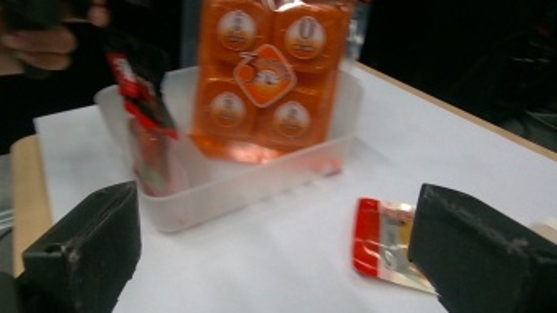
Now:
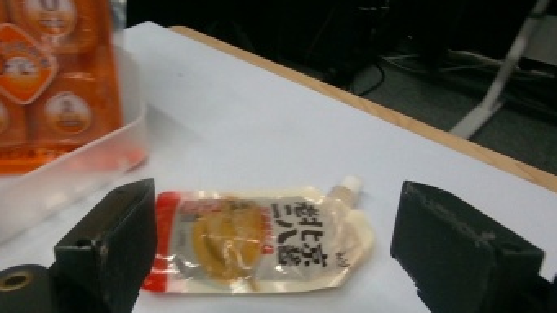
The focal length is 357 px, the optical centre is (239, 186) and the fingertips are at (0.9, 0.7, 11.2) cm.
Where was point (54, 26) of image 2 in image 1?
[303, 51]
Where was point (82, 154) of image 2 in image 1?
[302, 155]
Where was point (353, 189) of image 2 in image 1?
out of view
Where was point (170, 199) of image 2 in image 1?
[374, 204]
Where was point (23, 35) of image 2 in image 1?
[278, 54]
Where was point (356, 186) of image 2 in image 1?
out of view
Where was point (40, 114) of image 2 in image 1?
[269, 117]
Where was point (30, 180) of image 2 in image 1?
[263, 168]
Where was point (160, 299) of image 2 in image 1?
[368, 282]
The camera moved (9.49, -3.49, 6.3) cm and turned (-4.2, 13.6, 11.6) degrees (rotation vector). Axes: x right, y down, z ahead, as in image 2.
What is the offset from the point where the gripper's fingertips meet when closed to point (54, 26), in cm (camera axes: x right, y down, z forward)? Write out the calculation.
Match in image 1: (303, 51)
Lens distortion: small
With the camera's turn undone = (303, 51) rotated by (4.2, -13.6, -11.6) degrees = (187, 19)
Parallax in x = 187 - 54 = 133 px
Pixels from centre = 187 - 239 = -52 px
Depth = (focal length * move right - pixels from centre * move ahead) / parallax = (357 * 9.49 - (-52) * 6.3) / 133 = (3387.93 - (-327.6)) / 133 = 3715.53 / 133 = 27.9 cm
Right of the camera ~ -14.6 cm
Down from the camera ~ -12.7 cm
From the fingertips = (right, down, depth) - fingertips = (-14.6, -12.7, 27.9) - (0.9, 0.7, 11.2) = (-15.5, -13.4, 16.7) cm
Would the fingertips close on that exact spot? no
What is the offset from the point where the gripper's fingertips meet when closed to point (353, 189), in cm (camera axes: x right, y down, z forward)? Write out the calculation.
Match in image 1: out of view, so can't triangulate
Estimated depth ~ 27.5 cm
Right of the camera = (x - centre x) * depth / focal length = (353 - 239) * 27.5 / 357 = 8.8 cm
Down from the camera = (y - centre y) * depth / focal length = (189 - 186) * 27.5 / 357 = 0.2 cm
From the fingertips = (right, down, depth) - fingertips = (8.8, 0.2, 27.5) - (0.9, 0.7, 11.2) = (7.9, -0.5, 16.3) cm
Would the fingertips close on that exact spot? no
